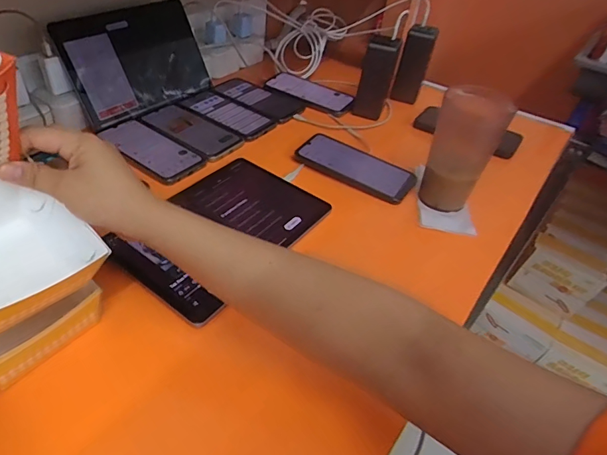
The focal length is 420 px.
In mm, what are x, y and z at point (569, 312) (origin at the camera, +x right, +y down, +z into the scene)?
(695, 223, 1174)

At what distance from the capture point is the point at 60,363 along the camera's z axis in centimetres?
35.7

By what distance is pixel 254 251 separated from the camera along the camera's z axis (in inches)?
12.28

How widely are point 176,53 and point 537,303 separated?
110.4 centimetres

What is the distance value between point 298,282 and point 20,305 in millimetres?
196

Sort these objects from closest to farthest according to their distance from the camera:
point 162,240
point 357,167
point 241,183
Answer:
point 162,240
point 241,183
point 357,167

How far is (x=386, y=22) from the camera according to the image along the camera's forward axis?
0.851m

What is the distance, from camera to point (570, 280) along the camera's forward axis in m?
1.142

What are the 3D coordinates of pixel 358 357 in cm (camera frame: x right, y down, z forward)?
(3.8, 9.2, 30.0)

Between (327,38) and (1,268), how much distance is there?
0.755 metres

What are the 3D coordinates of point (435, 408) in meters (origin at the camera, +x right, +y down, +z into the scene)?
(0.084, 0.117, 0.279)

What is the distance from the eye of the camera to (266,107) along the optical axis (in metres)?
0.771

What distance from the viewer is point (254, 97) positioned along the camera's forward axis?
76.5 cm

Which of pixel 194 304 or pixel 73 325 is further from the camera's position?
pixel 194 304

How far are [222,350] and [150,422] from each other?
89 mm

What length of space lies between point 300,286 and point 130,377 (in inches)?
7.82

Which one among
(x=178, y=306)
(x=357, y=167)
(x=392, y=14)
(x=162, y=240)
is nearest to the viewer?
(x=162, y=240)

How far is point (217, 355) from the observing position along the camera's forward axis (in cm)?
39.5

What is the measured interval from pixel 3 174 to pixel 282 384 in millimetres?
294

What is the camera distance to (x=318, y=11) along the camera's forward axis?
86.9 cm

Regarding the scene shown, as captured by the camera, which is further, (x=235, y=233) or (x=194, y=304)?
(x=194, y=304)

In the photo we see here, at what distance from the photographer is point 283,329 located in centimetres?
31.7

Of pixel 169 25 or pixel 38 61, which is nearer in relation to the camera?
pixel 38 61
